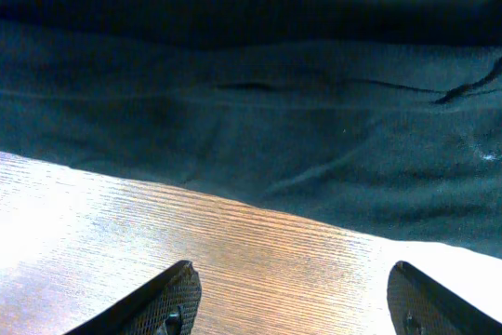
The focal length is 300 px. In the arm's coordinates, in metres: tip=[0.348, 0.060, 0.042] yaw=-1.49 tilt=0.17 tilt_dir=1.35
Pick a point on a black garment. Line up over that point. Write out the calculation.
Black garment: at (374, 122)
Going straight down, the gripper lands at: (308, 210)
Error right in the picture ≈ 0.024 m
Error up in the picture ≈ 0.040 m
Picture right, in the arm's axes = (cos(yaw), sin(yaw)) = (cos(-1.49), sin(-1.49)) = (0.081, -0.997)
Picture up, in the arm's axes = (-sin(yaw), cos(yaw)) = (0.997, 0.081)
Move = error right × picture right + error up × picture up = 0.024 × (0.081, -0.997) + 0.040 × (0.997, 0.081) = (0.042, -0.021) m
New position = tip + move = (0.348, 0.060) + (0.042, -0.021) = (0.390, 0.039) m
Distance to move = √(0.042² + (-0.021)²) = 0.047 m
Lined up before the move (within 0.02 m)? 0.047 ≥ 0.02, so no
